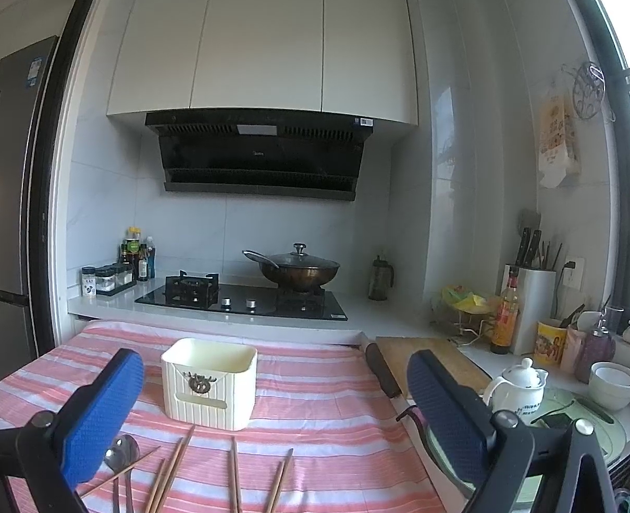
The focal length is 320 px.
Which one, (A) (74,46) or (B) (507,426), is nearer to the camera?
(B) (507,426)

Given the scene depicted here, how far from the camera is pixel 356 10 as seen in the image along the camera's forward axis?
3.495ft

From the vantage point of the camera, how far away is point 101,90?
93.8cm

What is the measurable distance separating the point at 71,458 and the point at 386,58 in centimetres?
139.7

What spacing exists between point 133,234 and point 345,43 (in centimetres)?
127.7

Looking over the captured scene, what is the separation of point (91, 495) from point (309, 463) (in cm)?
33.9

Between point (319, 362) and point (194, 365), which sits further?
point (319, 362)

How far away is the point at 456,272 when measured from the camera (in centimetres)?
107.7

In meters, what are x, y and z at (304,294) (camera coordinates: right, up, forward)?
(-0.038, -0.140, 1.195)

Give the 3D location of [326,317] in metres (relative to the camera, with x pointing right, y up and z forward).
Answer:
(0.041, -0.208, 1.087)

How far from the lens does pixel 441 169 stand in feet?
3.425

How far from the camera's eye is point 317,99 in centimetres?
109.5

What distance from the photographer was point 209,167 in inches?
51.85

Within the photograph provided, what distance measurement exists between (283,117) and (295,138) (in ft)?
0.514

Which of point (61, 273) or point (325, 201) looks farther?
point (325, 201)

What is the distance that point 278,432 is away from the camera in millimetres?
515

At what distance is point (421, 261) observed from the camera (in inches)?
43.84
